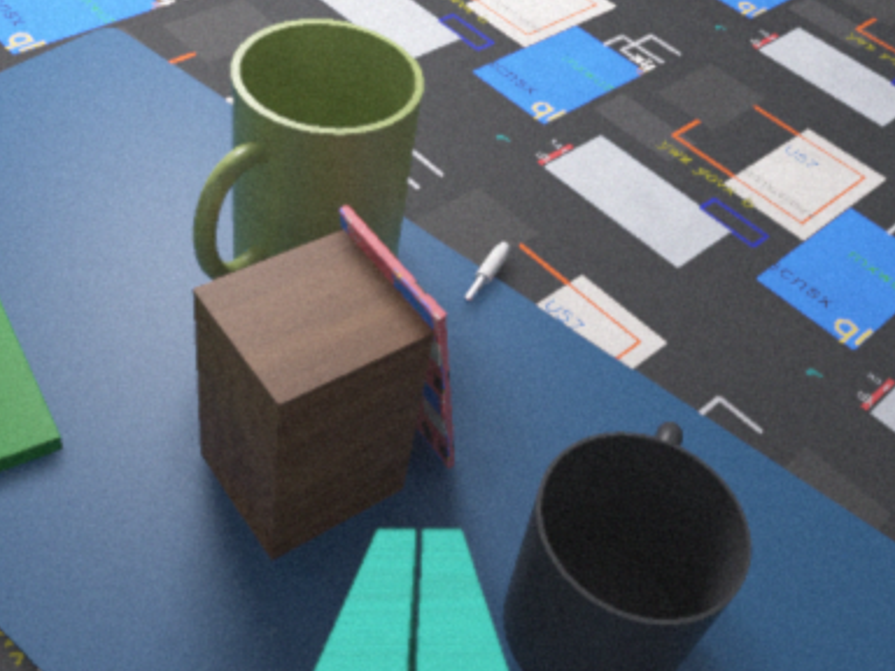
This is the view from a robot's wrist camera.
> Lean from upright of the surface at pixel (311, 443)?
0 deg
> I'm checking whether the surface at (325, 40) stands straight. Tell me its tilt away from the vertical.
0 deg
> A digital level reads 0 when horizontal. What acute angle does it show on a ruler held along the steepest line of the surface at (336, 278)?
0 deg
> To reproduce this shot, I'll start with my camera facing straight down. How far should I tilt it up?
42 deg
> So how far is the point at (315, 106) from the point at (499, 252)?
4.6 in
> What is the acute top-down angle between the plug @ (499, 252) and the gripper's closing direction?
64 deg
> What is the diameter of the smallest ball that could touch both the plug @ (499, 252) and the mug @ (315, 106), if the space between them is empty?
1.5 in
